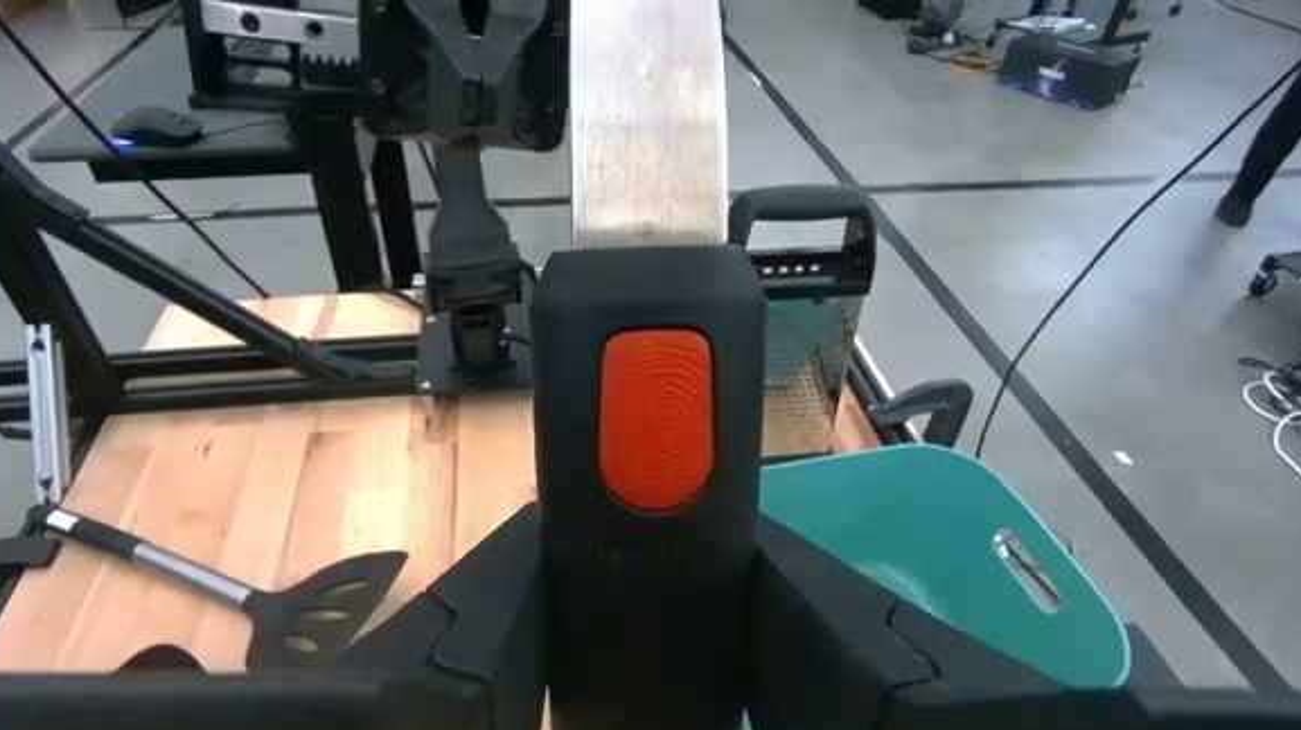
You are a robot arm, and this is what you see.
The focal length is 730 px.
1. Compared with the black spatula at [310, 618], which side edge of the frame is the orange button at [657, 395] closer to, left or right?
right
2. After rotating the image 360 degrees, does the orange button at [657, 395] appear to the left of the black spatula at [310, 618]?
no
3. With only the camera's flash lighting them and equally reflective surfaces, which should I tell someone will look brighter, the black spatula at [310, 618] or the orange button at [657, 395]?
the orange button
